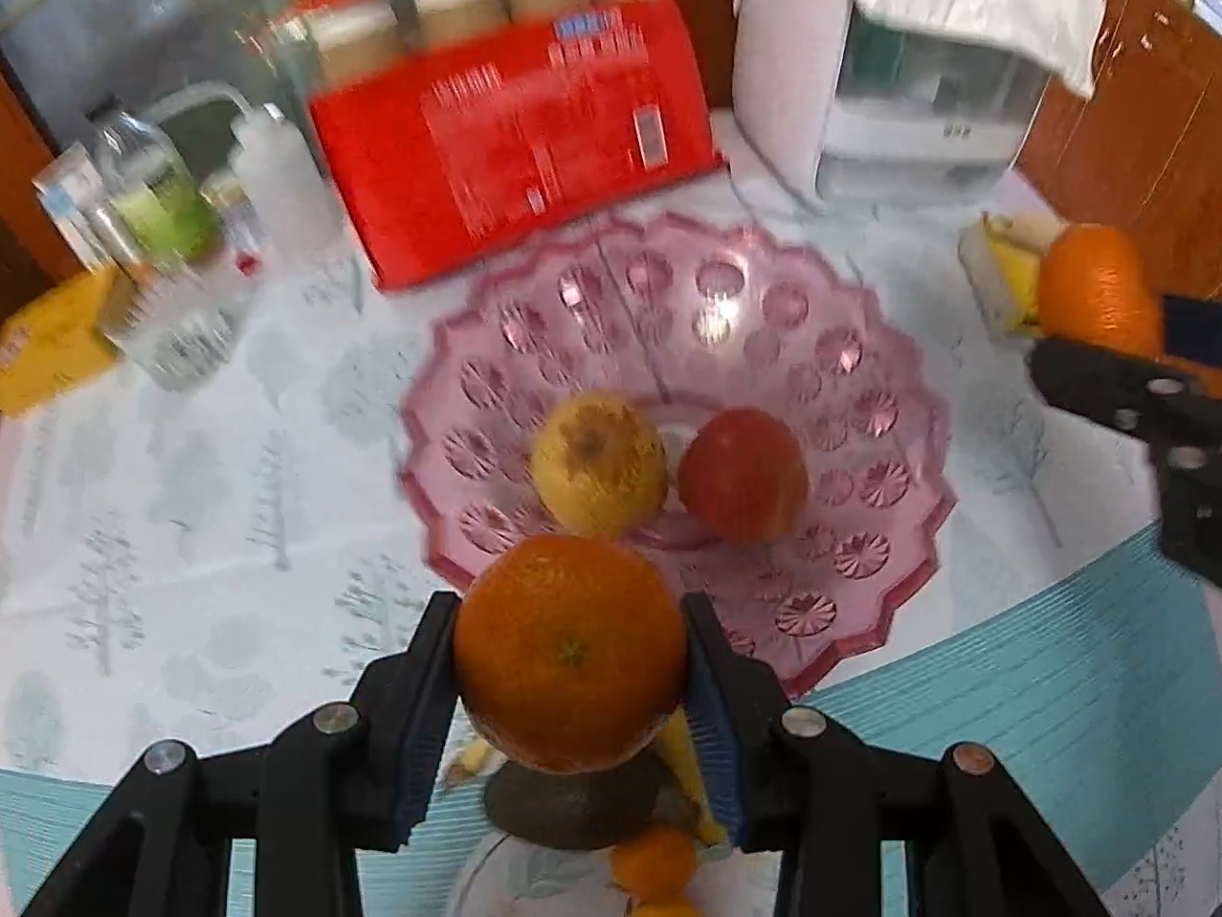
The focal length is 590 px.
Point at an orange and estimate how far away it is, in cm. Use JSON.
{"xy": [571, 635], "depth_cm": 9.5}
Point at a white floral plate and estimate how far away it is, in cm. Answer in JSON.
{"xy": [534, 916], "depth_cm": 23.0}
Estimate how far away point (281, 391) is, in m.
0.382
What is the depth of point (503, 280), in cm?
32.2
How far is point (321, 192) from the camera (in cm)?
42.0
